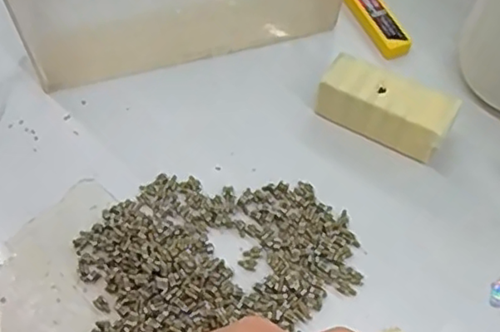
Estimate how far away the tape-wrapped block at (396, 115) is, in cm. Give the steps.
Edges: (321, 78), (446, 134)
True size ≈ 6.9 cm
Apparent size = sqrt((446 - 321)^2 + (134 - 78)^2) = 137 px
Focal length ≈ 610 px
Depth = focal length * true size / apparent size = 610 * 6.9 / 137 = 30.7 cm
